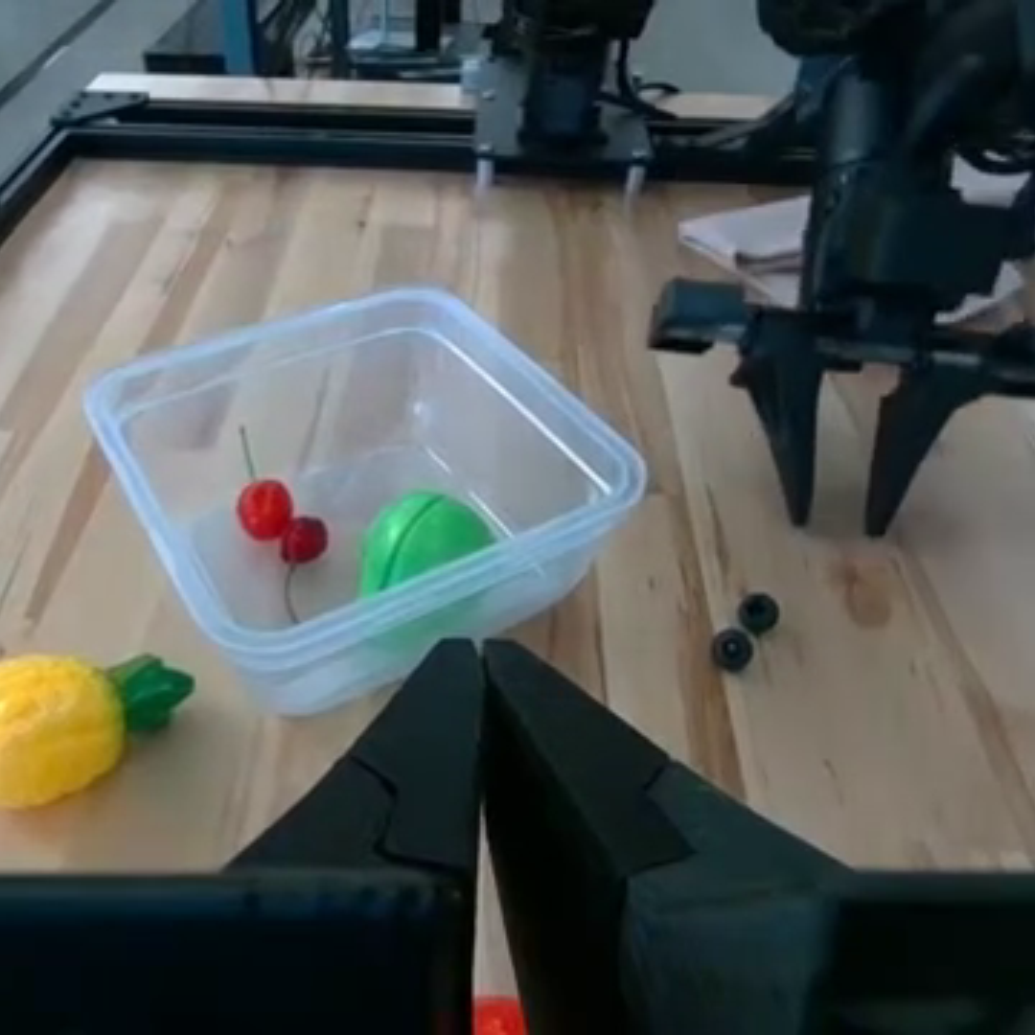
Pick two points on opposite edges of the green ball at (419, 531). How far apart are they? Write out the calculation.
True size ≈ 4.5 cm
Opposite edges: (363, 556), (472, 510)
Size in the image = √((472 - 363)² + (556 - 510)²) = 118 px
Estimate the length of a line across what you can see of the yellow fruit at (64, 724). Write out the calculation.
True size ≈ 4.3 cm
Opposite edges: (64, 659), (64, 794)
Size in the image = 794 - 659 = 135 px
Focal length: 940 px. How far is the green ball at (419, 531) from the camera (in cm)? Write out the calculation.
Distance from the camera = focal length × true size / size in the image = 940 × 4.5 / 118 = 35.8 cm
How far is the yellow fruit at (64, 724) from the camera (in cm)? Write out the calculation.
Distance from the camera = focal length × true size / size in the image = 940 × 4.3 / 135 = 29.9 cm
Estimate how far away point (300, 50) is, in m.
2.54
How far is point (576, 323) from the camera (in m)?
0.53
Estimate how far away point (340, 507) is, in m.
0.42
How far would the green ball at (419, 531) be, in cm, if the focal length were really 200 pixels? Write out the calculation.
Distance from the camera = focal length × true size / size in the image = 200 × 4.5 / 118 = 7.6 cm
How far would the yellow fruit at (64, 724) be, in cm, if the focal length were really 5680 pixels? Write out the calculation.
Distance from the camera = focal length × true size / size in the image = 5680 × 4.3 / 135 = 180.9 cm
